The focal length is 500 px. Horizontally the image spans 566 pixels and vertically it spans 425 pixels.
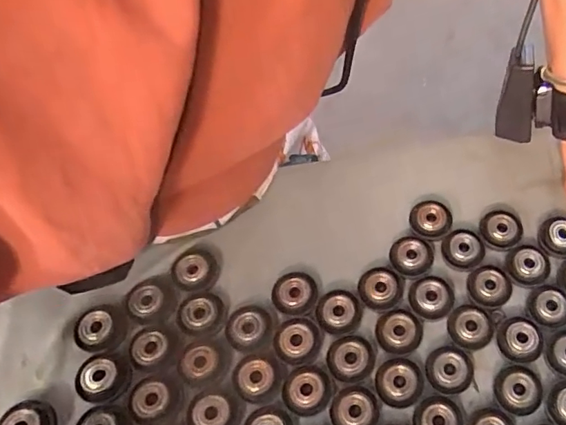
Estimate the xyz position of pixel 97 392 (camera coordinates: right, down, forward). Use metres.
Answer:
(-0.114, 0.117, 0.348)

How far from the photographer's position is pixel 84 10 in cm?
17.4

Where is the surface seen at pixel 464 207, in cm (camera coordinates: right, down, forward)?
(14.4, -0.4, 37.6)

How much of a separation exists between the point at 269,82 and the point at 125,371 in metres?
0.222

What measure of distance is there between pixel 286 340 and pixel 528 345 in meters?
0.163

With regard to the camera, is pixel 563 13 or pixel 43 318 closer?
pixel 563 13

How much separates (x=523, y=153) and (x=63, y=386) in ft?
1.230

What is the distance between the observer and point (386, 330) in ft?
1.075

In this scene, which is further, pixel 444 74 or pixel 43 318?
pixel 444 74

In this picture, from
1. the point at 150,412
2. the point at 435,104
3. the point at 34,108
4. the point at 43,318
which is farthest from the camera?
the point at 435,104

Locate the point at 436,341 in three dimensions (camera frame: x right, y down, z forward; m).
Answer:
(0.106, 0.089, 0.323)

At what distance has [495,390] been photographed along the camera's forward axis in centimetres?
29.9

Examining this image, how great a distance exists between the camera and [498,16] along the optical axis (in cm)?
125.9

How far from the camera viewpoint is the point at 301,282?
0.353 m

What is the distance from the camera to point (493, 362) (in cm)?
30.8

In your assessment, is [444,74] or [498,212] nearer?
[498,212]

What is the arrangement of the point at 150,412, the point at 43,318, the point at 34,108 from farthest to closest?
the point at 43,318
the point at 150,412
the point at 34,108

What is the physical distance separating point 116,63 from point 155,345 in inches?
8.47

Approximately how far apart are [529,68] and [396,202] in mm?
141

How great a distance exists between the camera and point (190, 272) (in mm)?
376

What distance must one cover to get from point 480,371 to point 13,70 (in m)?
0.289

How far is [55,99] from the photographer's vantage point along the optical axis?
19.2cm

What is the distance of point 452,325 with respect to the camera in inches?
12.71
